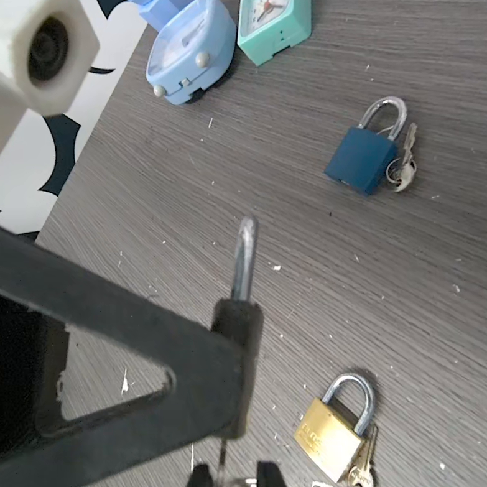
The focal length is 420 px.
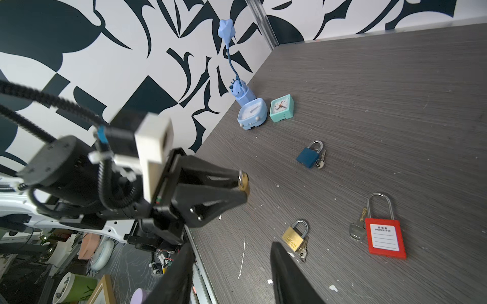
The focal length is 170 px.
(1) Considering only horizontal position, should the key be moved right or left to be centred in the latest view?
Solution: left
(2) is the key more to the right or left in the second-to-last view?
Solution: right
